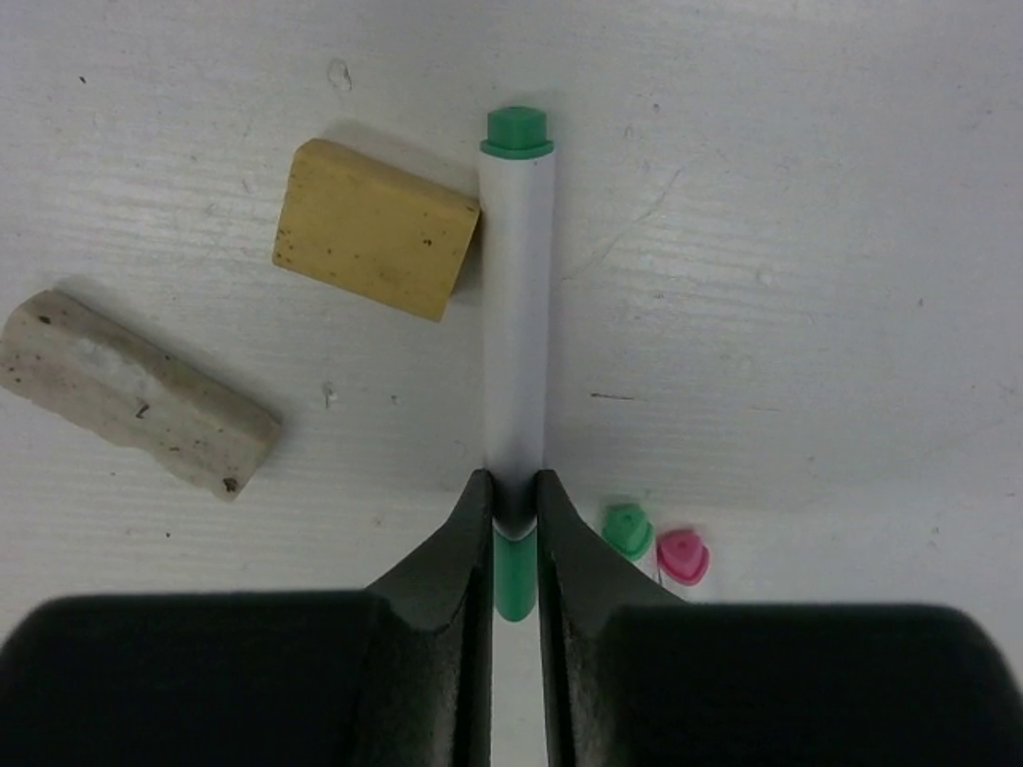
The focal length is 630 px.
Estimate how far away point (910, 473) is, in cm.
15.2
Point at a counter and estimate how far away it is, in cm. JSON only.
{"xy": [801, 242], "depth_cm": 12.2}
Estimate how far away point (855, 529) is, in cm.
16.2
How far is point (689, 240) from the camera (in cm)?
12.2
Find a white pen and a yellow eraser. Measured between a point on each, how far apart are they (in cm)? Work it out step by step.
White pen: at (517, 304), depth: about 11.9 cm
Yellow eraser: at (376, 229), depth: about 10.8 cm
Offset across the image: about 2.7 cm
Depth offset = 11.9 - 10.8 = 1.1 cm
Total distance = sqrt(offset across the image^2 + depth offset^2) = sqrt(2.7^2 + 1.1^2) = 2.9 cm
